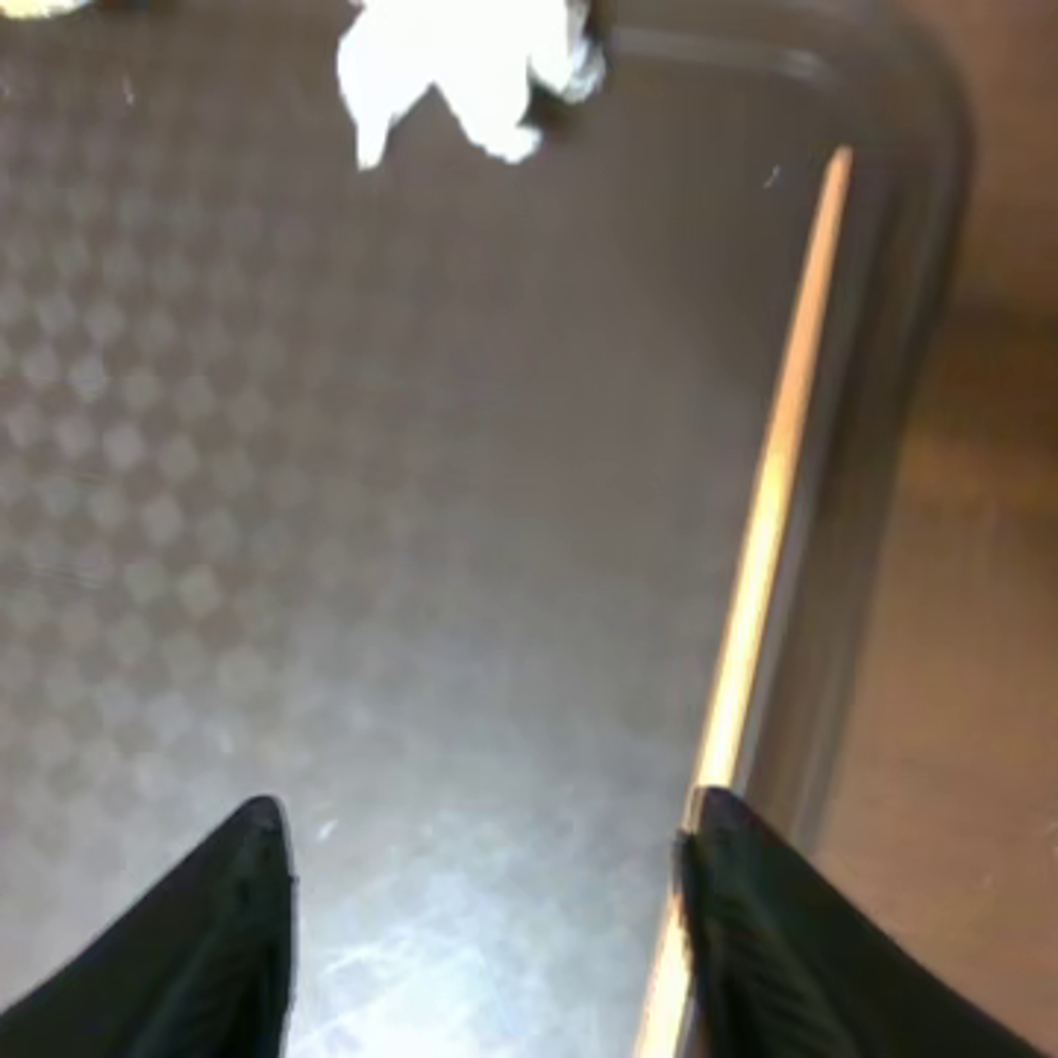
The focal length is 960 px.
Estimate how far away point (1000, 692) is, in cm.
22.3
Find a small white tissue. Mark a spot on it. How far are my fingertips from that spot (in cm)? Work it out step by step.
Where the fingertips would meet: at (468, 875), depth ≈ 9.5 cm
Small white tissue: at (468, 48), depth ≈ 25.1 cm
Ahead = object depth - fingertip depth = 25.1 - 9.5 = 15.6 cm
Right of the fingertips ≈ 0.0 cm
Down from the fingertips ≈ -16.1 cm
Distance = √(ahead² + right² + down²) = √(15.6² + 0.0² + (-16.1)²) = 22.4 cm
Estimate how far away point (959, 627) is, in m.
0.226
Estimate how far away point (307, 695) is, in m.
0.257
